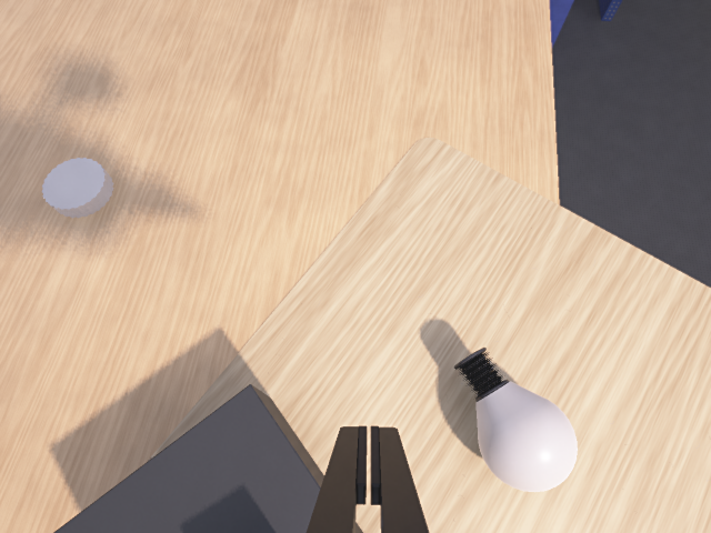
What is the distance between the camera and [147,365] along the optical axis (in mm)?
324

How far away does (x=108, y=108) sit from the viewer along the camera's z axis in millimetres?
424

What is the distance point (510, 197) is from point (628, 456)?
20.9cm

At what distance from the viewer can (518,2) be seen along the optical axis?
0.474m

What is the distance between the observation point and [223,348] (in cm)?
32.8

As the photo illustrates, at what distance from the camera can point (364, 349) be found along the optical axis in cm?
32.5

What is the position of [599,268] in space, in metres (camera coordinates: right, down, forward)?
(0.192, 0.001, 0.348)

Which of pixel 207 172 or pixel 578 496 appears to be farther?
pixel 207 172

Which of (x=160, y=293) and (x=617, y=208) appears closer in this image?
(x=160, y=293)

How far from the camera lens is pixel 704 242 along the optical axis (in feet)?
4.132

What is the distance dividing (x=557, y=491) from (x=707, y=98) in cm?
172.7

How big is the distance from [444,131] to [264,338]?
9.61 inches

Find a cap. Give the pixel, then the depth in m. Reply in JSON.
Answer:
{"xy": [78, 188], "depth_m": 0.370}

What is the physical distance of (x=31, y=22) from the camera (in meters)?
0.473

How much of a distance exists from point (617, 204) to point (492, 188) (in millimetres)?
1149

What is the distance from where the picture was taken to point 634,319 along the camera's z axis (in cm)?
33.1

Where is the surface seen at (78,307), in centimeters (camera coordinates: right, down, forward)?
(-21.5, 3.1, 34.3)

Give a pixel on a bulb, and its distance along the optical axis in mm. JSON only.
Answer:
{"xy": [519, 429], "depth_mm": 251}
